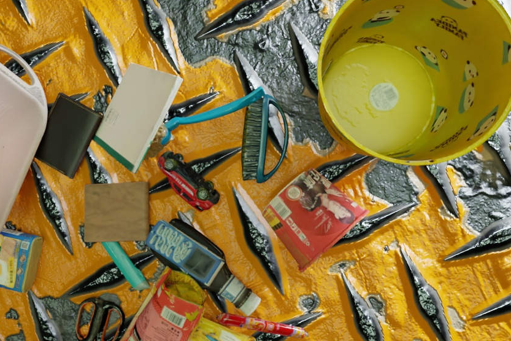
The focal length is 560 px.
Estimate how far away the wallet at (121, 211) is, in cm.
94.9
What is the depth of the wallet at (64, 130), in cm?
96.6
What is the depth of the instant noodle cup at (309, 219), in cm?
85.7
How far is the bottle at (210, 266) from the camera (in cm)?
92.0
